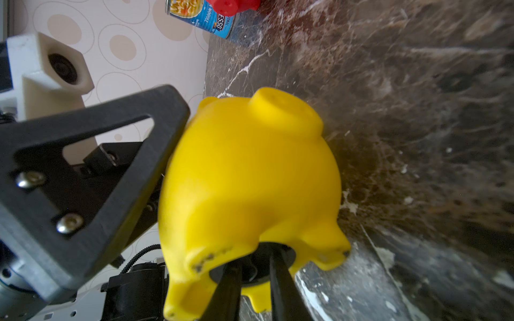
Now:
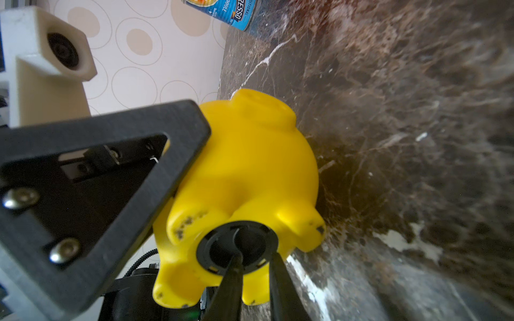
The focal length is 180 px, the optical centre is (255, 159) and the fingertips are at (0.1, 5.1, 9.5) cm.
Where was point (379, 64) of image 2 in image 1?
[324, 81]
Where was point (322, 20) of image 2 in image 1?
[288, 41]
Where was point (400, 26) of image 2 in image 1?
[335, 55]
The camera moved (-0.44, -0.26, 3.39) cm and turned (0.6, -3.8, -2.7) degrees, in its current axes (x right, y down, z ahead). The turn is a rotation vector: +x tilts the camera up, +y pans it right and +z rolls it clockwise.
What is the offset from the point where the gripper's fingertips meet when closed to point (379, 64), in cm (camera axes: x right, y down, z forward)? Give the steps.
Match in image 1: (324, 81)
Lens distortion: small
With the camera's turn undone = (324, 81) rotated by (-0.6, 3.8, 2.7) degrees = (341, 85)
Disparity in x = 341 - 379 = -38 px
Pixels from centre = 341 - 255 = 86 px
Depth = (focal length · move right - pixels from centre · move ahead) / disparity = (180 · (-0.44) - 86 · 3.39) / (-38) = (-79.2 - 291.54) / (-38) = -370.74 / (-38) = 9.8 cm
Right of the camera ≈ 6.7 cm
Down from the camera ≈ -4.8 cm
Offset = (right, down, depth) - fingertips = (6.7, -4.8, 9.8) - (0.1, 5.1, 9.5) = (6.6, -9.9, 0.3) cm
Would closing now pinch that exact spot? no
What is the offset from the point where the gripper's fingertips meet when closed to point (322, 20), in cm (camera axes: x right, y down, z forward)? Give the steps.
Match in image 1: (288, 41)
Lens distortion: small
With the camera's turn undone = (288, 41) rotated by (-0.6, 3.8, 2.7) degrees = (306, 44)
Disparity in y = 44 - 20 = 24 px
Pixels from centre = 44 - 159 = -115 px
Depth = (focal length · move down - pixels from centre · move ahead) / disparity = (180 · (-0.26) - (-115) · 3.39) / 24 = (-46.8 - (-389.85)) / 24 = 343.05 / 24 = 14.3 cm
Right of the camera ≈ 5.3 cm
Down from the camera ≈ -10.3 cm
Offset = (right, down, depth) - fingertips = (5.3, -10.3, 14.3) - (0.1, 5.1, 9.5) = (5.2, -15.4, 4.8) cm
Would closing now pinch that exact spot? no
